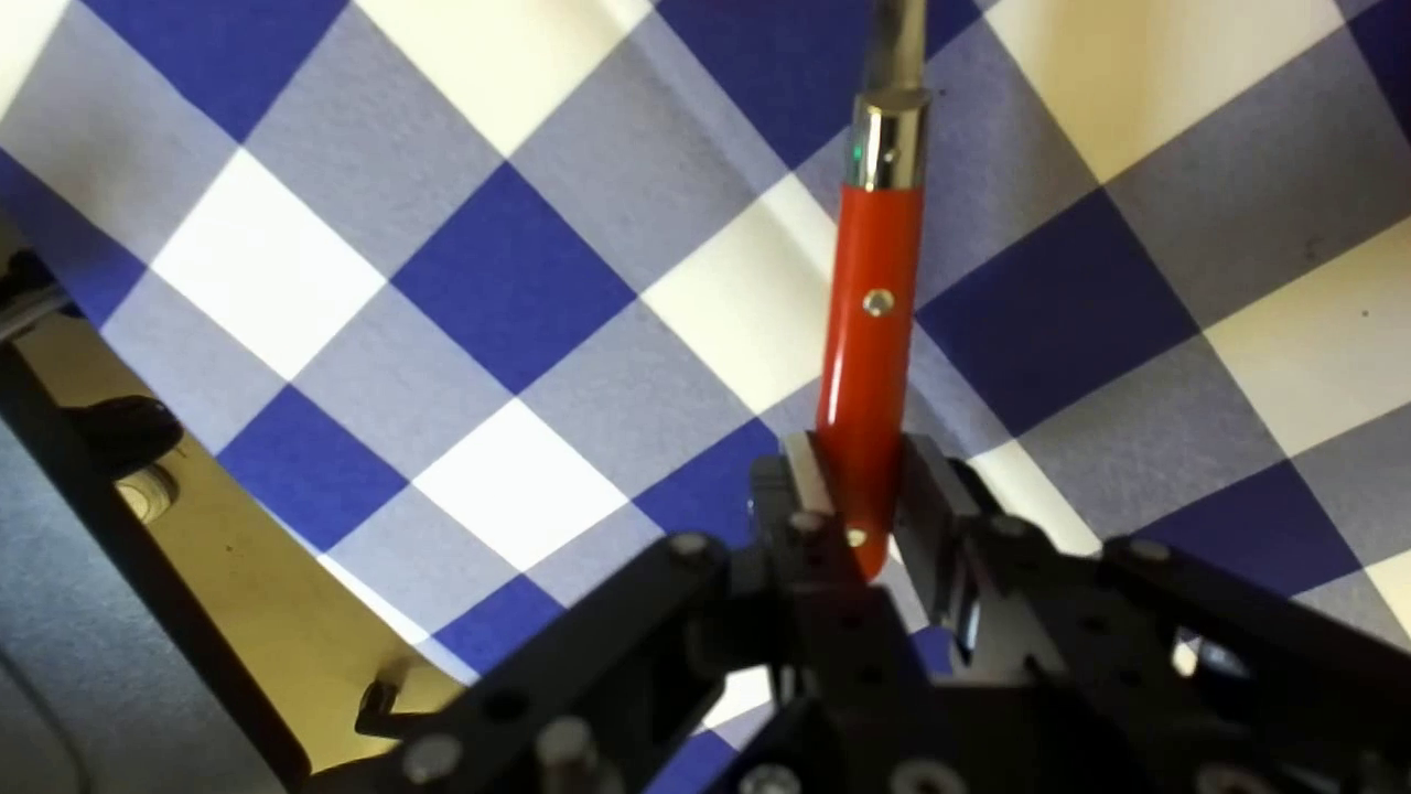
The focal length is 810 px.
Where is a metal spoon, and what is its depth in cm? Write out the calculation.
Position in the image: (878, 265)
Edges: (831, 283), (915, 291)
Apparent span = √((915 − 831)² + (291 − 283)²) = 84 px
True span ≈ 1.5 cm
Depth = focal length × true span ÷ apparent span = 810 × 1.5 ÷ 84 = 14.5 cm
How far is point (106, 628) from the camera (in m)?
0.268
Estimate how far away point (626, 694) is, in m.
0.095
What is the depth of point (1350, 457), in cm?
18.4
